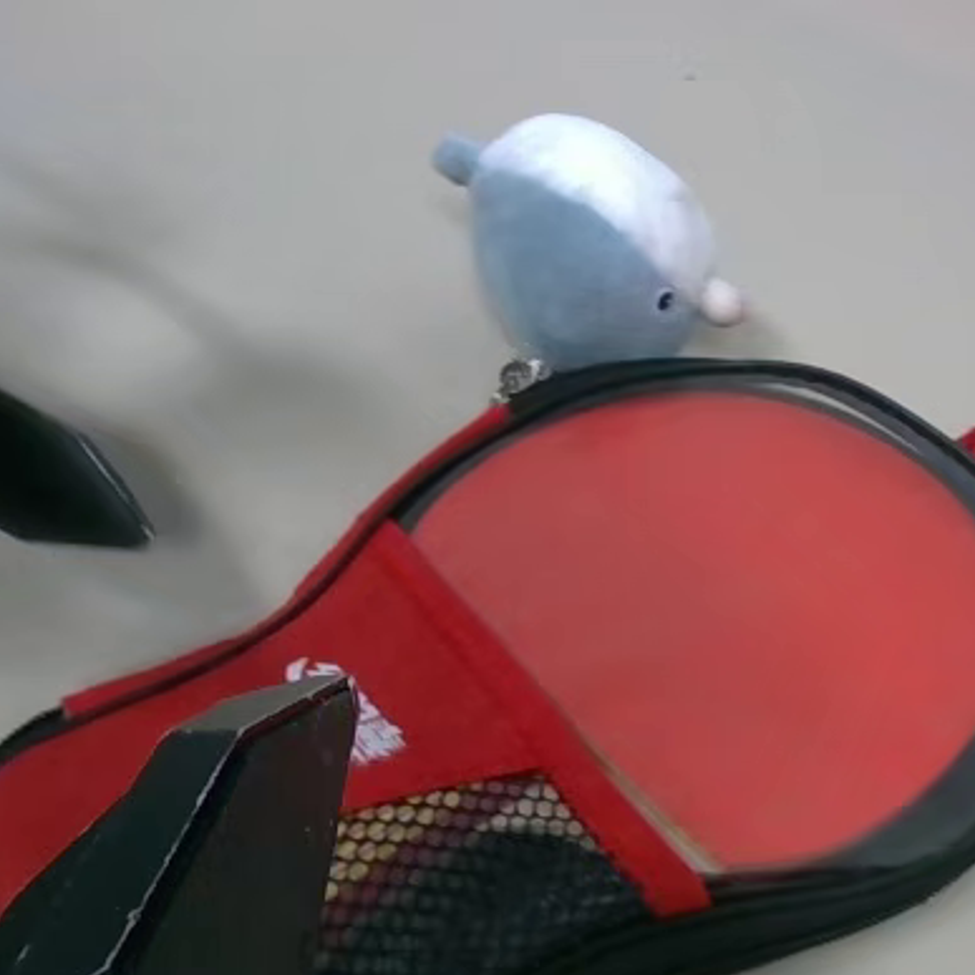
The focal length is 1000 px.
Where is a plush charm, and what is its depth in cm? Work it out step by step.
Pixel: (593, 240)
Edges: (537, 116), (640, 356)
Span in pixels = √((640 - 537)² + (356 - 116)²) = 261 px
Physical span ≈ 6.1 cm
Depth = focal length · physical span / span in pixels = 1000 · 6.1 / 261 = 23.4 cm
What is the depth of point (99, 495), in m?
0.220
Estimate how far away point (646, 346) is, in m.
0.250
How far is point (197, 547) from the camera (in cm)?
24.0
